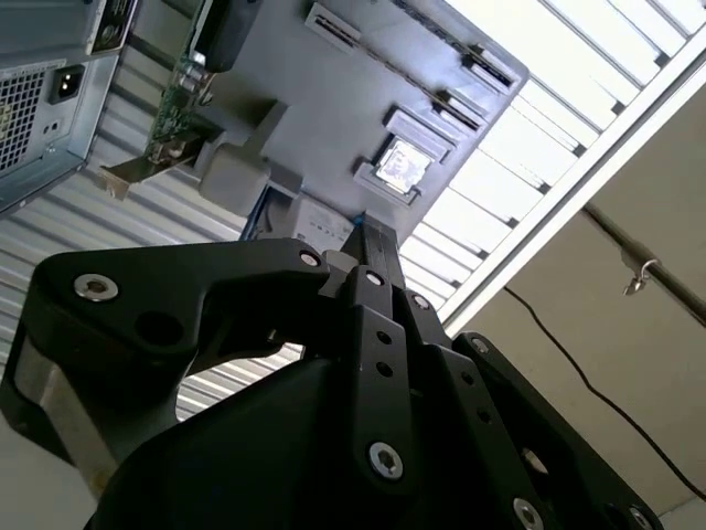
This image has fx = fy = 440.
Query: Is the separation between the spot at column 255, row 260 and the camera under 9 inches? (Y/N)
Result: Y
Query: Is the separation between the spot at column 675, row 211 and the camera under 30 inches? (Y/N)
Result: N
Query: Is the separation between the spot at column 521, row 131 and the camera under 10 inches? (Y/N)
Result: N
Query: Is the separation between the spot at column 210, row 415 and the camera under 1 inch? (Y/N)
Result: N
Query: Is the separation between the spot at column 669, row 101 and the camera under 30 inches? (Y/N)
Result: Y
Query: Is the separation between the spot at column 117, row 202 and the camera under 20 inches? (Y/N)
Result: Y
